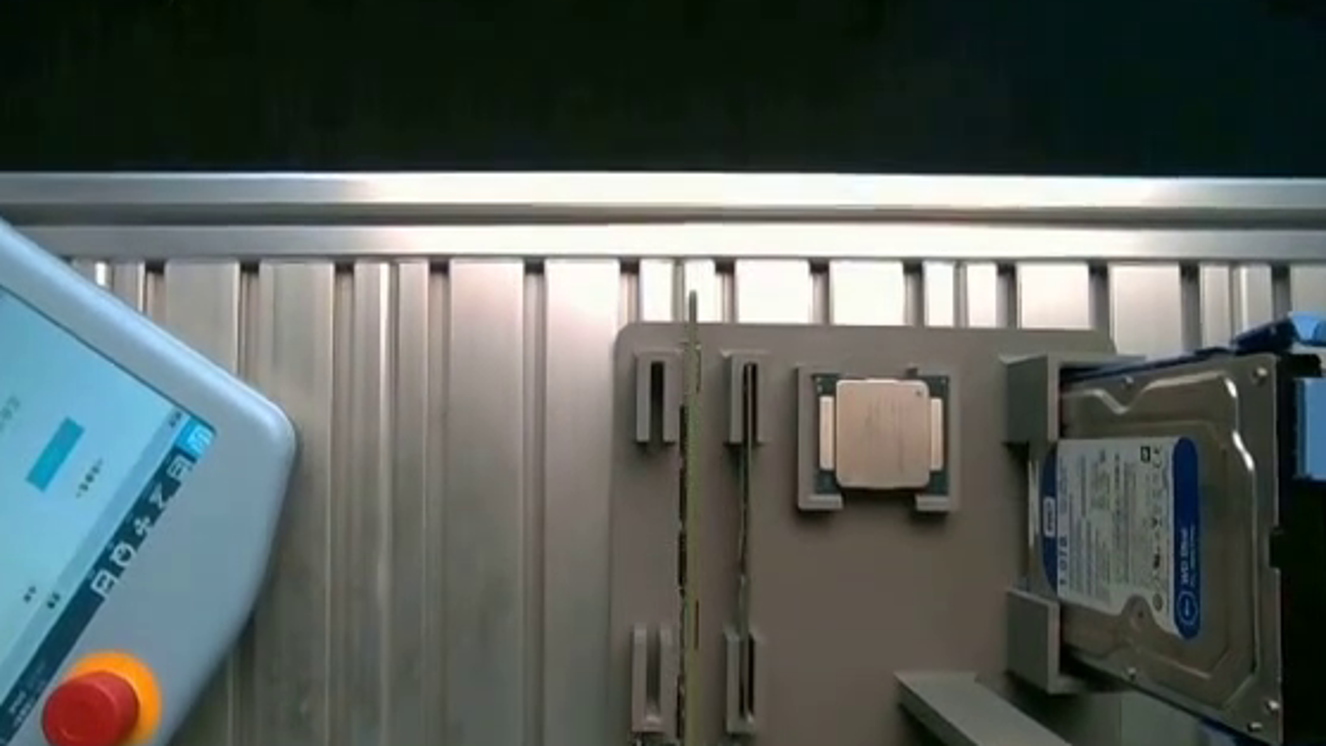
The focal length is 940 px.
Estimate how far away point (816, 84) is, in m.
1.249
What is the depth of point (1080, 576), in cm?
33.2
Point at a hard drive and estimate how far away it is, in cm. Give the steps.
Location: (1194, 495)
Opposite edges: (1203, 355), (1203, 718)
Apparent span = 718 - 355 = 363 px
True span ~ 10.3 cm
Distance from the camera = focal length * true span / apparent span = 940 * 10.3 / 363 = 26.7 cm
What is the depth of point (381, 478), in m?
0.387
